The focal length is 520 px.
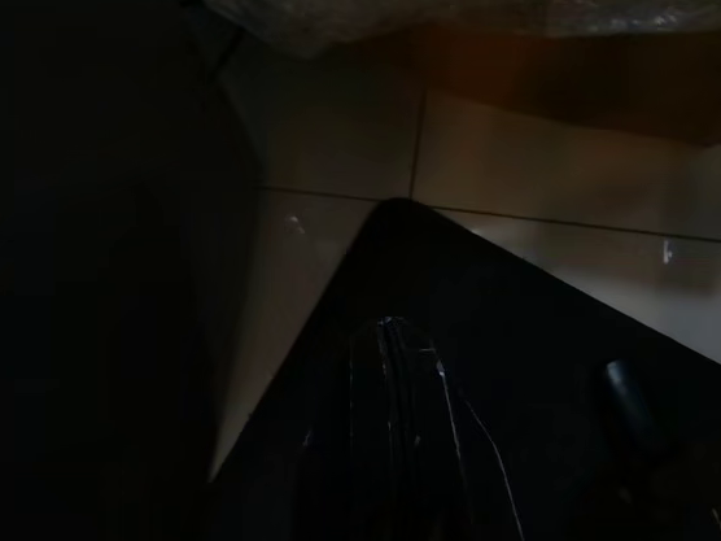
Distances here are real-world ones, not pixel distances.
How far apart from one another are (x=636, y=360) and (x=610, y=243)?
0.471 feet

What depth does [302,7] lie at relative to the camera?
1.259ft

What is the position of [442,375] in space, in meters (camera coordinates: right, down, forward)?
(0.012, 0.015, 0.074)

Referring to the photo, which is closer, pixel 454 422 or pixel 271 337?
pixel 454 422

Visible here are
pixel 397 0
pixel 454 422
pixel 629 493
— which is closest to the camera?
pixel 454 422

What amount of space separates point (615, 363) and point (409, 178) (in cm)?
33.8

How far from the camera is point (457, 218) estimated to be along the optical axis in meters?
0.67

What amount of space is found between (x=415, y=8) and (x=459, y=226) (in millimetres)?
320

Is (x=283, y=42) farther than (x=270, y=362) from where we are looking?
No

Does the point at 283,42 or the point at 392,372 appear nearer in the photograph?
the point at 392,372

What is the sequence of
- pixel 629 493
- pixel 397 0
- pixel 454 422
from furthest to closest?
pixel 629 493
pixel 397 0
pixel 454 422

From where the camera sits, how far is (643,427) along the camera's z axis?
1.915ft

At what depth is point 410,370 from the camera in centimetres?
7.7

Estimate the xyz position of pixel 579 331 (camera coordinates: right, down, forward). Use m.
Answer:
(0.262, 0.073, 0.619)

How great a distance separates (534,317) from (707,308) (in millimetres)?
201

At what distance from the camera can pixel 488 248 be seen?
652mm

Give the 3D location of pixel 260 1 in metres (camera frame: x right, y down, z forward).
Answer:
(-0.074, -0.198, 0.378)

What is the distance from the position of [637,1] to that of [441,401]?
38.8 cm

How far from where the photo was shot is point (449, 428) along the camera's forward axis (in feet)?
0.23

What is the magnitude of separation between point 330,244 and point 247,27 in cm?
30.8

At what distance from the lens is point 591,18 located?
0.36 metres

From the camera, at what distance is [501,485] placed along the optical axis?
6.3cm

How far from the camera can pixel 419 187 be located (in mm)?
679
